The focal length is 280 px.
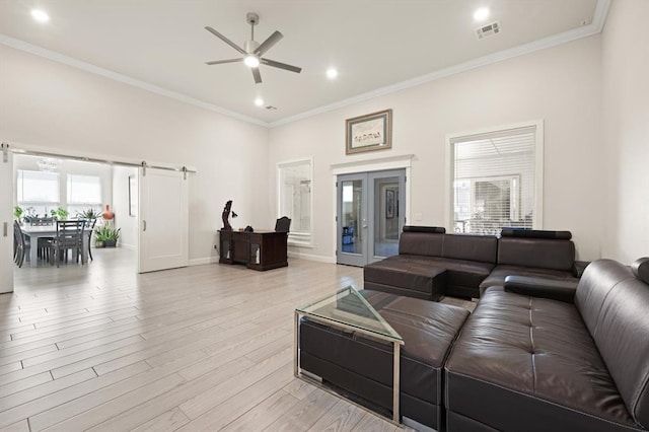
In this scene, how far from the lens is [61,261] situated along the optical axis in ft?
22.2

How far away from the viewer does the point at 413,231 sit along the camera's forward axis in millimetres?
5137

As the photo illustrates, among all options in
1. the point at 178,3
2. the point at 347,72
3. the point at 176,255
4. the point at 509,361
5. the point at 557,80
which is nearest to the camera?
the point at 509,361

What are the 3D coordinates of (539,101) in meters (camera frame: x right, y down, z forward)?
(3.29, -1.74, 4.25)

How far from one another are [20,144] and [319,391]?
5.74 metres

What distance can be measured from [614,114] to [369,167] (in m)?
3.72

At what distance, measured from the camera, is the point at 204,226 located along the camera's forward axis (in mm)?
6719

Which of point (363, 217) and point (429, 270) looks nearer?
point (429, 270)

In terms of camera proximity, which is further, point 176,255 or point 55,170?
point 55,170

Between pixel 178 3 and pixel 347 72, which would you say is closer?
pixel 178 3

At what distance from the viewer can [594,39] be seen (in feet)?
12.7

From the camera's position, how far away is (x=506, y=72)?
450cm

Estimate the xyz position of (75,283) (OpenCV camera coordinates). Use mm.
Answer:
(-4255, 1152, 4754)

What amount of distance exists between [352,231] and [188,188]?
3902 mm

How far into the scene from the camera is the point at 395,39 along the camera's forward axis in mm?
4148

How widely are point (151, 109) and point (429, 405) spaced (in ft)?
22.1

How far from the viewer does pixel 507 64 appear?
4496 millimetres

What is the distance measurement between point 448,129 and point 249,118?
503 centimetres

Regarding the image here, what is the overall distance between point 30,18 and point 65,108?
1.36 m

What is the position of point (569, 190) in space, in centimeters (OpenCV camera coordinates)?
(357, -38, 405)

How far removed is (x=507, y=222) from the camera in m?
4.57

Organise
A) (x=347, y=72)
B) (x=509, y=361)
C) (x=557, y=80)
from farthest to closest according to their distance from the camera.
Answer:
(x=347, y=72) > (x=557, y=80) > (x=509, y=361)

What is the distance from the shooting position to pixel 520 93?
4.39m
